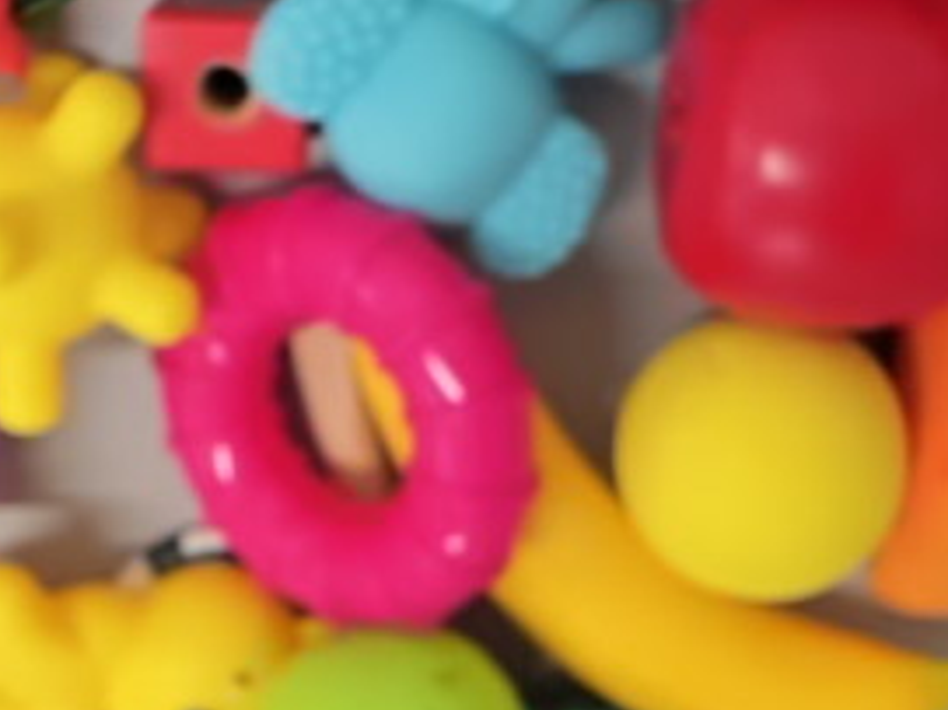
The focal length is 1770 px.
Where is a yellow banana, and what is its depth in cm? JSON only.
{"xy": [732, 641], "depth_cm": 39.3}
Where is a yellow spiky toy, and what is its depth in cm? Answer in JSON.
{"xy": [15, 232], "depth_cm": 33.7}
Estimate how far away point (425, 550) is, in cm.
36.1
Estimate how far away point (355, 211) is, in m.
0.35
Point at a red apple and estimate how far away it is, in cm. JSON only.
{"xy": [855, 124], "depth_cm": 32.0}
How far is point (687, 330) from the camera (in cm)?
37.8
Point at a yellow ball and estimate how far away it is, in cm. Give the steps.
Location: (760, 459)
Edge pixels: (613, 441), (904, 486)
Apparent size = sqrt((904 - 613)^2 + (486 - 441)^2) = 294 px
Real size ≈ 6.1 cm
Depth = focal length * real size / apparent size = 1770 * 6.1 / 294 = 36.7 cm
